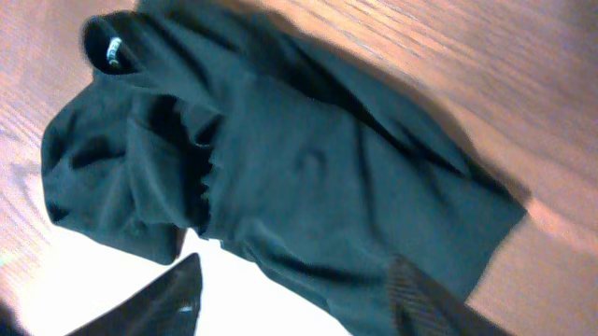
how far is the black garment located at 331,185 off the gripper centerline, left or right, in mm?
Roughly 25 mm right for the black garment located at 331,185.
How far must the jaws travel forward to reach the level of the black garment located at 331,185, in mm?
Still 124 mm.
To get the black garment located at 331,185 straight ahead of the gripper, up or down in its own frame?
For pointing at the black garment located at 331,185, the required vertical shift in the gripper's frame is down.
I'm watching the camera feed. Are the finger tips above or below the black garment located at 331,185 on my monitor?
The finger tips appear below the black garment located at 331,185 in the picture.
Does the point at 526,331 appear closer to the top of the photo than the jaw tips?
No.
